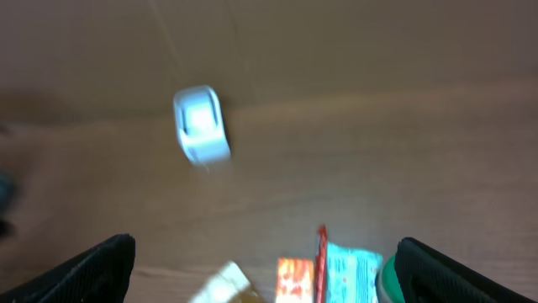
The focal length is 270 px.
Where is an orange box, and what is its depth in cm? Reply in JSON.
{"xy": [296, 268], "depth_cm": 38.7}
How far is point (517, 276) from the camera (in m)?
0.356
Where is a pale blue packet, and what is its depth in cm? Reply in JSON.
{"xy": [354, 264], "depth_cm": 37.6}
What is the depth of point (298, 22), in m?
0.493
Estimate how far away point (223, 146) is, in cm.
54.2
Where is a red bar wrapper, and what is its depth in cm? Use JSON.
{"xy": [322, 231], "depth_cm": 41.5}
